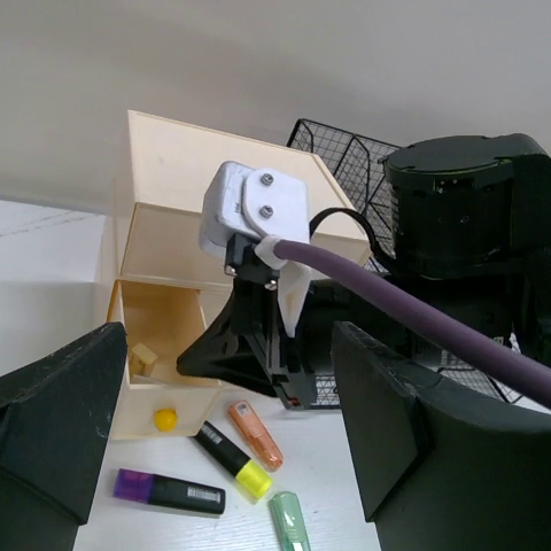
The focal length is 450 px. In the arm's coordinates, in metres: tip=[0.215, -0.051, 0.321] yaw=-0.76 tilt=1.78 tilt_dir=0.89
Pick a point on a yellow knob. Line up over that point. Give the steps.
Yellow knob: at (167, 419)
Going straight down, the gripper lands: below the picture
Offset right in the picture ≈ 0.015 m
Offset up in the picture ≈ 0.099 m
Picture right, in the arm's axes = (cos(yaw), sin(yaw)) = (cos(-0.76), sin(-0.76)) = (0.725, -0.689)
Picture up, in the arm's axes = (-sin(yaw), cos(yaw)) = (0.689, 0.725)
Move = offset right × picture right + offset up × picture up = 0.015 × (0.725, -0.689) + 0.099 × (0.689, 0.725) = (0.079, 0.061) m
New position = tip + move = (0.215, -0.051) + (0.079, 0.061) = (0.294, 0.010) m
Length of the move = √(0.079² + 0.061²) = 0.100 m
Already lined up (within 0.02 m)? 0.100 ≥ 0.02, so no
